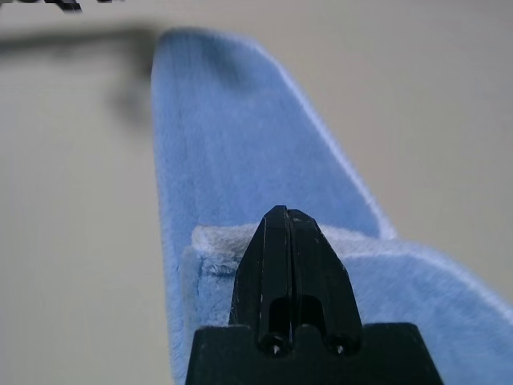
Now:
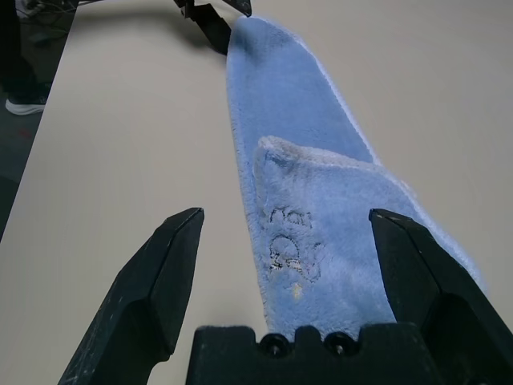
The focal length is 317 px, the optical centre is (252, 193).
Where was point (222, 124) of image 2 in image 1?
[141, 198]
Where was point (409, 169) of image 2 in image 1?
[434, 226]
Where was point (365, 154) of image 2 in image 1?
[363, 213]
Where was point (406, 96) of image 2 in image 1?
[408, 102]
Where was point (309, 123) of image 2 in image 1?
[274, 172]
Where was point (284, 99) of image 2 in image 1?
[236, 139]
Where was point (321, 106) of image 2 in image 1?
[291, 140]
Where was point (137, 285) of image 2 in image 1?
on the gripper
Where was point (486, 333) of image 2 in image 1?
on the gripper
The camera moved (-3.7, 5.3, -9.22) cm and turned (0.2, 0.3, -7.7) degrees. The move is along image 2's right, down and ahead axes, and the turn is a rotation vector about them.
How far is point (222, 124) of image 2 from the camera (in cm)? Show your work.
Same point in image 1: (141, 198)
Lens distortion: small
With the camera's turn undone = (141, 198) rotated by (-0.2, -0.3, 7.7) degrees = (139, 184)
Shift in x = 139 - 222 = -83 px
Pixels from centre = 139 - 252 = -113 px
Depth = (focal length * move right - pixels from centre * move ahead) / shift = (317 * (-3.7) - (-113) * (-9.22)) / (-83) = (-1172.9 - 1041.86) / (-83) = -2214.76 / (-83) = 26.7 cm
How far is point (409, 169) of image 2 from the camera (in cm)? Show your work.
Same point in image 1: (434, 226)
Lens distortion: small
With the camera's turn undone = (434, 226) rotated by (-0.2, -0.3, 7.7) degrees = (426, 251)
Shift in y = 251 - 169 = 82 px
Pixels from centre = 251 - 193 = 58 px
Depth = (focal length * move down - pixels from centre * move ahead) / shift = (317 * 5.3 - 58 * (-9.22)) / 82 = (1680.1 - (-534.76)) / 82 = 2214.86 / 82 = 27.0 cm
